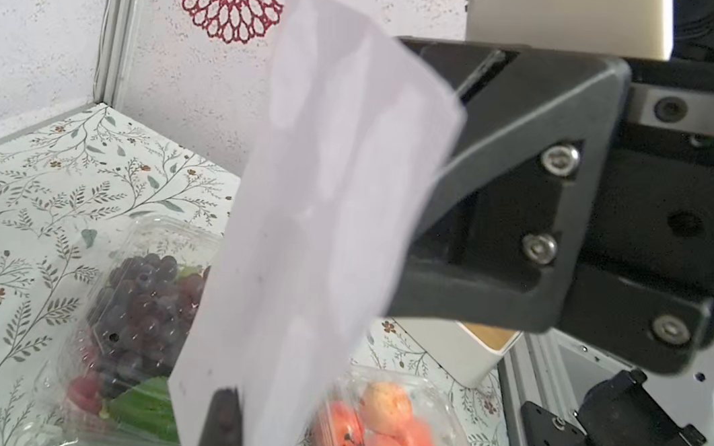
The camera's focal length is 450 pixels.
Query: Estimate how far from the lens the dark purple box located at (x=145, y=307) is. Give it in centimeters.
Result: Around 35.3 cm
Query: Estimate how far from the lens point (x=540, y=325) is. Give it in centimeters.
Result: Around 12.6 cm
Query: Estimate how far from the lens point (x=614, y=194) is. Give it in centimeters.
Result: Around 12.5 cm
Query: Estimate how far from the lens point (x=392, y=442) is. Give it in centimeters.
Result: Around 42.0 cm
Query: Estimate how far from the lens point (x=303, y=405) is. Give it in centimeters.
Result: Around 7.5 cm
Query: Estimate how far from the lens point (x=89, y=52) is. Give it in centimeters.
Result: Around 63.4 cm
